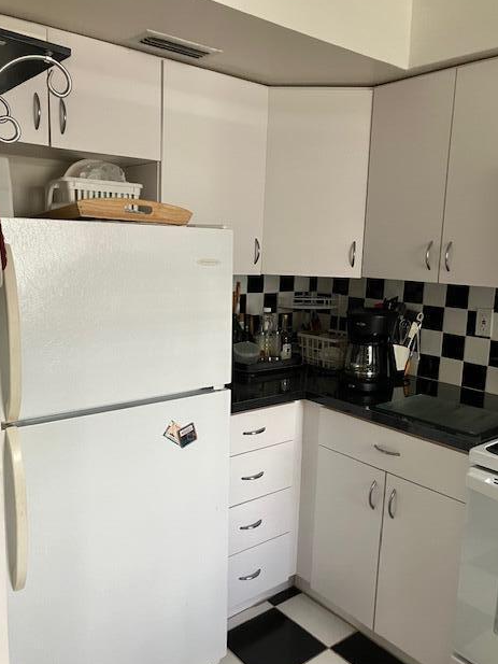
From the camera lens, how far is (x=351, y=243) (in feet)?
7.58

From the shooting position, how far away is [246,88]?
216 centimetres

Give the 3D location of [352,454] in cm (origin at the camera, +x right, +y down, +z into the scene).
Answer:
(37, 44, 205)

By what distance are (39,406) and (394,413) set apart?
116cm

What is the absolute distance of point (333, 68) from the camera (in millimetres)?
2042

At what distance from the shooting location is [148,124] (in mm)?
1910

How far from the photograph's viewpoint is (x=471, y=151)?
1.93 m

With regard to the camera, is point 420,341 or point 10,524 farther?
point 420,341

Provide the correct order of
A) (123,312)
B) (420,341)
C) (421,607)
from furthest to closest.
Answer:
(420,341) → (421,607) → (123,312)

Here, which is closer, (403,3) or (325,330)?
(403,3)

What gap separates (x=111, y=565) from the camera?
1541mm

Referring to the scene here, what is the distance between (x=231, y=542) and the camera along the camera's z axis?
6.77 feet

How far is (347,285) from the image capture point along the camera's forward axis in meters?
2.78

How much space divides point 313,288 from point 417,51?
1231 millimetres

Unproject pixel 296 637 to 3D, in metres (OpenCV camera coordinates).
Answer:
(0.17, 1.13, 2.10)

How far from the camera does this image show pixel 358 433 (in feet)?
6.63

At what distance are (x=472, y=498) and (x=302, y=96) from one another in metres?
1.59

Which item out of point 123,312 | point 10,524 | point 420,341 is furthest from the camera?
point 420,341

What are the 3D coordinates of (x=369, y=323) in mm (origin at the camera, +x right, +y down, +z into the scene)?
(471, -34, 2218)

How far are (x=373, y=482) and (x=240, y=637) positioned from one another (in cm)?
77

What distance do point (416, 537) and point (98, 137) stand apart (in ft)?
5.41

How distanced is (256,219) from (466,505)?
1291 millimetres

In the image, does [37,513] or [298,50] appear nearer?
[37,513]
